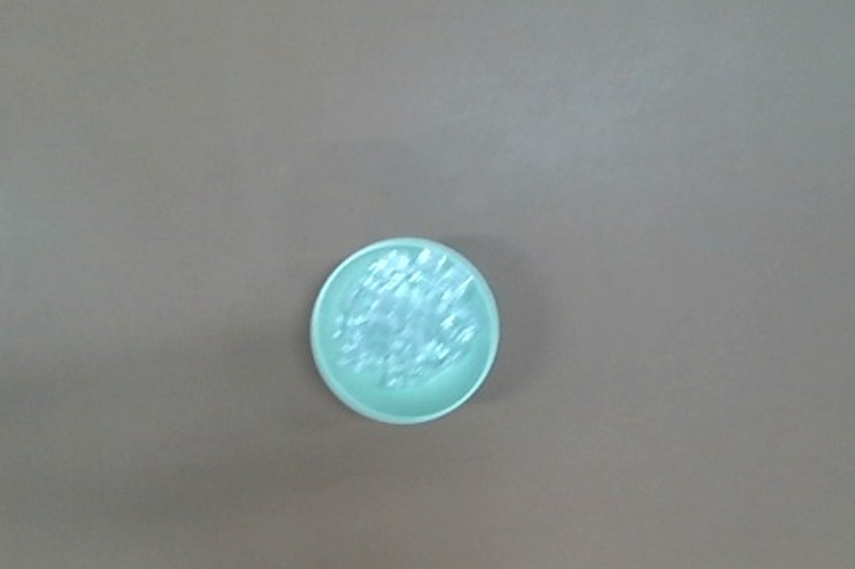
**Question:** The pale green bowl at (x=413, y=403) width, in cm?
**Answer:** It's about 13.7 centimeters across.

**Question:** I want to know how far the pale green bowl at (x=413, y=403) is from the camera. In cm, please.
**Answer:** It's roughly 58.0 centimeters from the lens.

